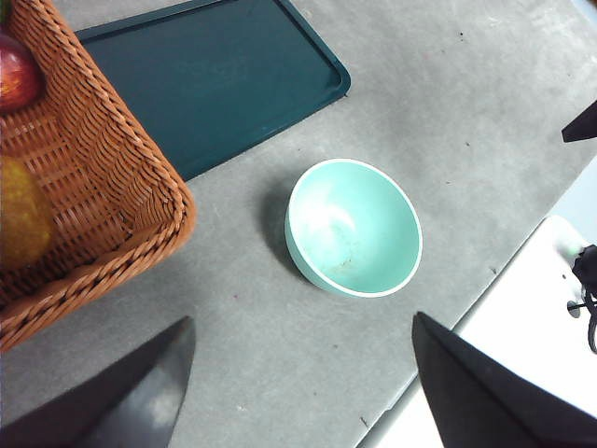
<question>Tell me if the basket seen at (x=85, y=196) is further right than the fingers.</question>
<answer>no</answer>
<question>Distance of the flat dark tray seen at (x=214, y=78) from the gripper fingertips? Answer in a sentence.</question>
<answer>Measured at the fingertips, my distance to the flat dark tray seen at (x=214, y=78) is 344 mm.</answer>
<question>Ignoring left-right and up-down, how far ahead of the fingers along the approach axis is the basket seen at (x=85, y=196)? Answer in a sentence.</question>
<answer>Measured along the approach axis, the fingertips are short of the basket seen at (x=85, y=196) by 196 mm.</answer>
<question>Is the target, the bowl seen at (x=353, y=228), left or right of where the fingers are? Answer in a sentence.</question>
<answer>Horizontally, the bowl seen at (x=353, y=228) is offset from the gripper to the right.</answer>
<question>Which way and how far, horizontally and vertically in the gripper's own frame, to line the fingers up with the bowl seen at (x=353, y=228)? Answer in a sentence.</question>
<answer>The alignment correction needed for the bowl seen at (x=353, y=228) in the gripper's own frame is 44 mm to the right and 74 mm down.</answer>
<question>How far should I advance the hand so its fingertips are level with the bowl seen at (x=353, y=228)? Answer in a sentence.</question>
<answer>In the pointing direction, the distance still to close between the jaws and the bowl seen at (x=353, y=228) is 273 mm.</answer>
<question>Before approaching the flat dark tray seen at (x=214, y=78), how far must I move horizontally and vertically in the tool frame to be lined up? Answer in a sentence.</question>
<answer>In the gripper's own frame, pointing the fingers straight at the flat dark tray seen at (x=214, y=78) calls for a shift of 89 mm to the left and 59 mm up.</answer>
